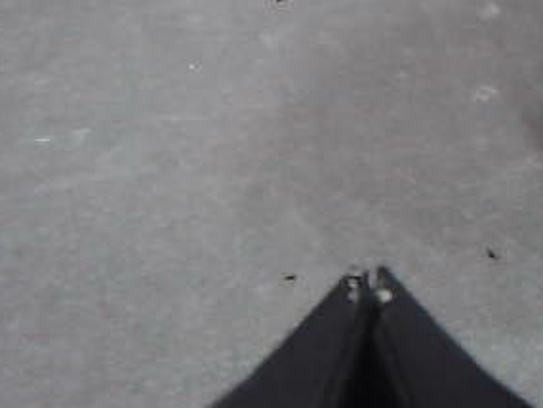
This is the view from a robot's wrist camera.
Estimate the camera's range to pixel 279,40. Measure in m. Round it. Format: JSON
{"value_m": 0.46}
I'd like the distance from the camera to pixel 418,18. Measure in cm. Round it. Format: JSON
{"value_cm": 45}
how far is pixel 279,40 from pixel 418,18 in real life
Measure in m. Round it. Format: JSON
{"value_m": 0.08}
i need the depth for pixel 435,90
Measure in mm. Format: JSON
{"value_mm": 392}
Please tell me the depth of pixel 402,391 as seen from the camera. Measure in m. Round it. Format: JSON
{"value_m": 0.09}
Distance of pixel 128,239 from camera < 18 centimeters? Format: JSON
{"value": false}
